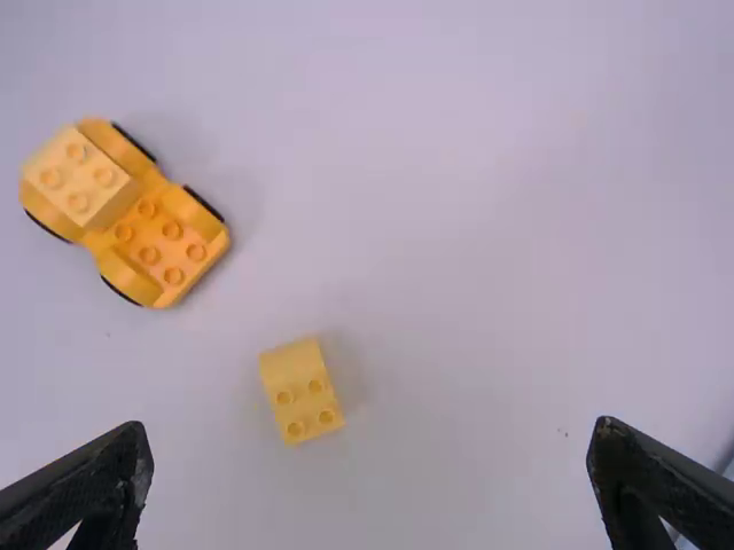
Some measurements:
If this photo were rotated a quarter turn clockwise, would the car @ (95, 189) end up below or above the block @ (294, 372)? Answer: Above.
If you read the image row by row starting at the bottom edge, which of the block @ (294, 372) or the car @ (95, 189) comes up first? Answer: The block.
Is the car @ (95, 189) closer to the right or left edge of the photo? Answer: Left.
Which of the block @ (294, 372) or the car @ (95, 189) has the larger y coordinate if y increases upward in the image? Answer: The car.
